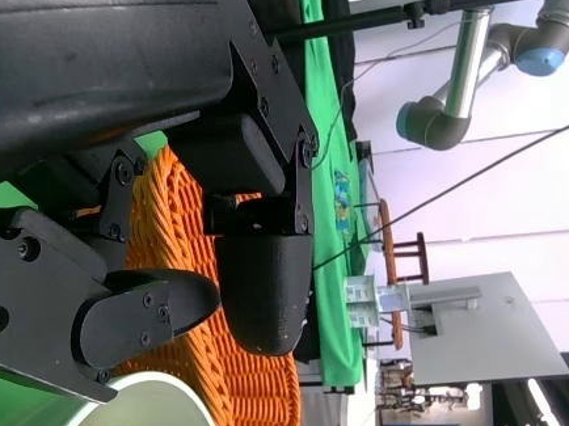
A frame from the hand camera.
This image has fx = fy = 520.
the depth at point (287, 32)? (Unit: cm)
Depth: 77.8cm.

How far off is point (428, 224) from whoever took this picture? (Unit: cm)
Roughly 208.3cm.

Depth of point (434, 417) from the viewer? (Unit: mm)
About 4793mm from the camera.

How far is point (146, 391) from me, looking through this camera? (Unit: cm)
Close to 19.8cm.

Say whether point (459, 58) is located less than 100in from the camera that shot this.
yes

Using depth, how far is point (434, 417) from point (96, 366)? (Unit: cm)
roughly 525.5cm

